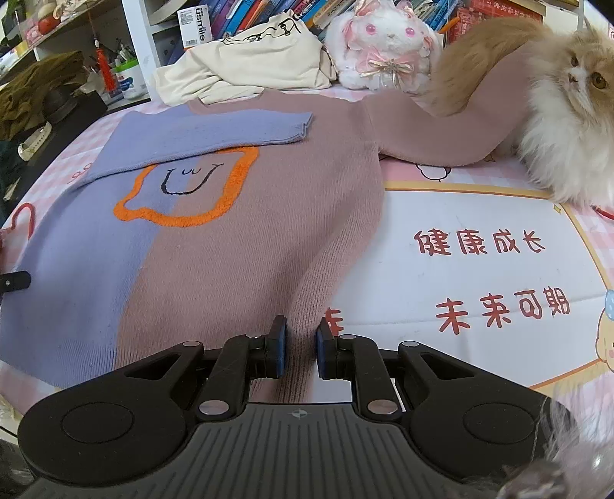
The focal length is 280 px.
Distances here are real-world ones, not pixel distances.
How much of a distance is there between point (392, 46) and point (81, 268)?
50.0 centimetres

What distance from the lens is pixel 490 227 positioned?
0.211 m

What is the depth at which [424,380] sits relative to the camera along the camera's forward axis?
64 mm

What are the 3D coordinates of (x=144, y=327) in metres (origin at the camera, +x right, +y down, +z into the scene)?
(-0.098, 0.046, 0.163)

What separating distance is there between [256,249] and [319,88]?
357 millimetres

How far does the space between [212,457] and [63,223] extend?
0.345 m

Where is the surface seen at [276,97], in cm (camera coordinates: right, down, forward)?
(-3.0, -23.4, 37.6)

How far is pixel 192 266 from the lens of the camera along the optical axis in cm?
20.2

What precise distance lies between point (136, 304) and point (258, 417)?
0.558ft

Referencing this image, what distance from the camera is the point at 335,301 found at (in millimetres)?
181

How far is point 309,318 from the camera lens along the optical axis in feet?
0.469

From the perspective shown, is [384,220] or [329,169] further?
[329,169]

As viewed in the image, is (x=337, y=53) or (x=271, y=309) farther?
(x=337, y=53)

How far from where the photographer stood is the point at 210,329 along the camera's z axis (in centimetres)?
15.4

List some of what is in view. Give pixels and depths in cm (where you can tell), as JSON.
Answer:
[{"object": "fluffy cat", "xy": [568, 127]}, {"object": "cream garment", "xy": [250, 65], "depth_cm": 42.2}, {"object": "white plush toy", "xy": [384, 46], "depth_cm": 34.2}, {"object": "pink sleeve", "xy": [434, 131], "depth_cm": 29.2}]

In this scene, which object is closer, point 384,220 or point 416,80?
point 384,220

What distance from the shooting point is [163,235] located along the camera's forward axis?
8.81 inches

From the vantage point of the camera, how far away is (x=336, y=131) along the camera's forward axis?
0.992 ft
